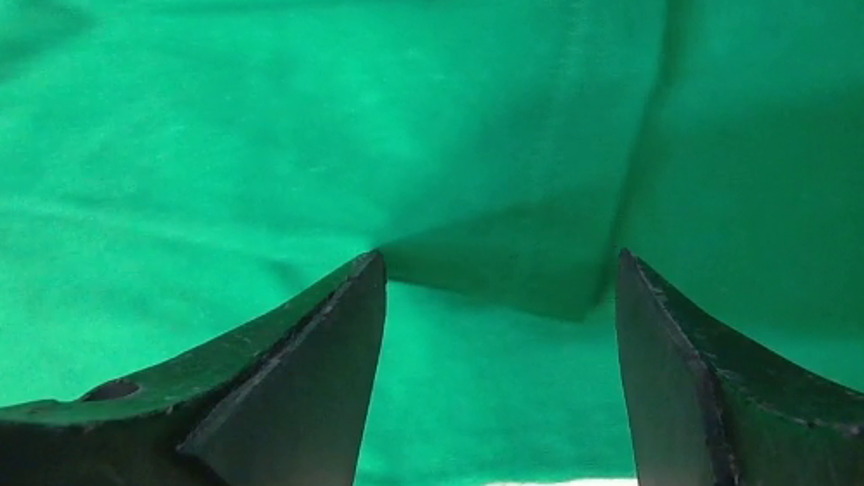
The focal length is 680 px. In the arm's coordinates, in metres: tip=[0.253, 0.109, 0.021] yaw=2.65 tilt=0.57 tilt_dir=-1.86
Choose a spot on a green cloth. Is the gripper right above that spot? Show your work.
Green cloth: pixel (498, 31)
Going straight down, the gripper lands at: (505, 253)
Offset right in the image ≈ 0.000 m
Offset up in the image ≈ 0.051 m
Image right, in the arm's axes = (cos(yaw), sin(yaw)) = (cos(2.65), sin(2.65)) = (-0.882, 0.472)
Image up, in the arm's axes = (-sin(yaw), cos(yaw)) = (-0.472, -0.882)
Move = offset right · image right + offset up · image up = 0.000 · (-0.882, 0.472) + 0.051 · (-0.472, -0.882) = (-0.024, -0.045) m
Goal = tip + move = (0.253, 0.109) + (-0.024, -0.045) = (0.229, 0.064) m
Length of the move = √((-0.024)² + (-0.045)²) = 0.051 m
Lined up (within 0.02 m)? 0.051 ≥ 0.02, so no
